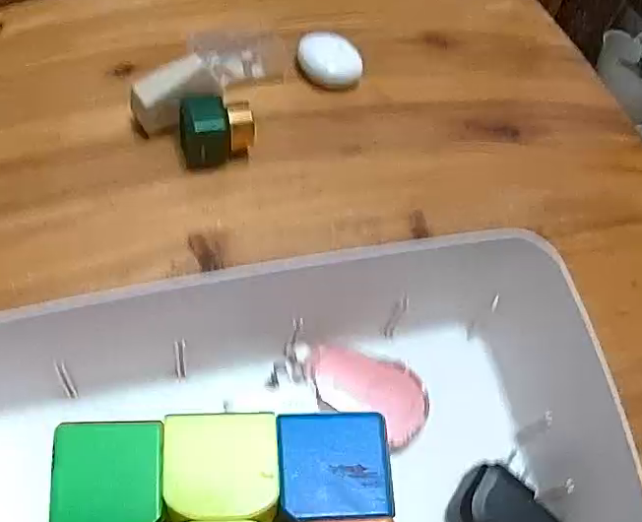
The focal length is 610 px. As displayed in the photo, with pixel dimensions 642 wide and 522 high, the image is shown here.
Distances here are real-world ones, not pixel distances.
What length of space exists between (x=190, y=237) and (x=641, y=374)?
1.012 ft

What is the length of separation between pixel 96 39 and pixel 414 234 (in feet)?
0.947

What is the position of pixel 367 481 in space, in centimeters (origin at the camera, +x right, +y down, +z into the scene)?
(0.8, 3.2, 8.6)

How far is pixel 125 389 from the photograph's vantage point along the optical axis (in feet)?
0.958

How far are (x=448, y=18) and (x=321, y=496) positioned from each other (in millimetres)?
545

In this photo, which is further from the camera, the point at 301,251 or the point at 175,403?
the point at 301,251

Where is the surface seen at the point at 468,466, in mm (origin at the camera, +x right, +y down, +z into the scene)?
(82, 107, 309)

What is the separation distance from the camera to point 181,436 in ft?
0.282

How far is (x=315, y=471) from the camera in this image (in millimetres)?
86

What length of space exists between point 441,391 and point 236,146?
0.636ft

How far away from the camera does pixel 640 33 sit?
158.7 centimetres

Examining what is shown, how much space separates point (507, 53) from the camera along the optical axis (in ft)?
1.732

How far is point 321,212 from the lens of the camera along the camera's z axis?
0.381m

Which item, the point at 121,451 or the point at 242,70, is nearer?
the point at 121,451

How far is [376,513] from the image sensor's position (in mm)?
84

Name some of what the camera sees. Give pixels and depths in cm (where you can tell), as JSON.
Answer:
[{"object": "green-and-gold box", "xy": [216, 131], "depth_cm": 35.8}, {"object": "beige block", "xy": [166, 92], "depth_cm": 36.7}, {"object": "wooden table", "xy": [43, 170], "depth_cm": 36.4}, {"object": "clear plastic case", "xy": [235, 52]}, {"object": "white oval case", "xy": [331, 60], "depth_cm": 43.4}]

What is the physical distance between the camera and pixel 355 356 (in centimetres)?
31.1

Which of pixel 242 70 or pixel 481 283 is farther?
pixel 242 70
